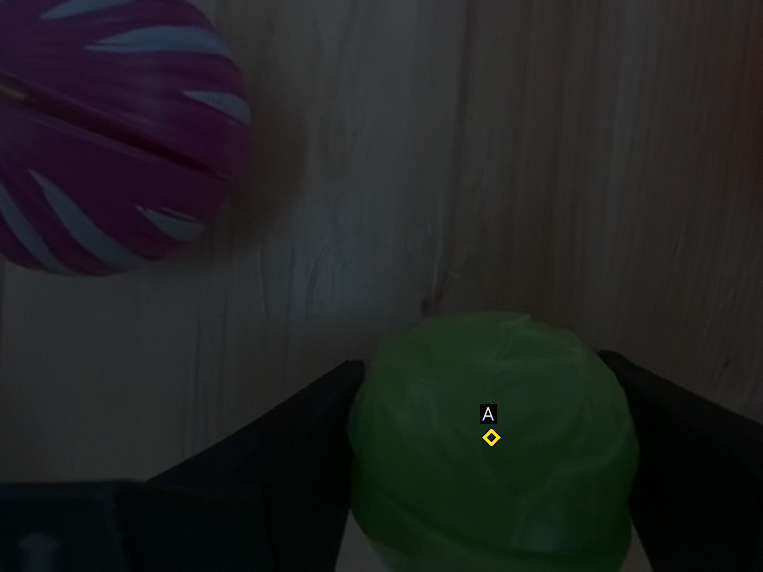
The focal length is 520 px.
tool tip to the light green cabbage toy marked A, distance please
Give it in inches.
Approximately 1.5 inches
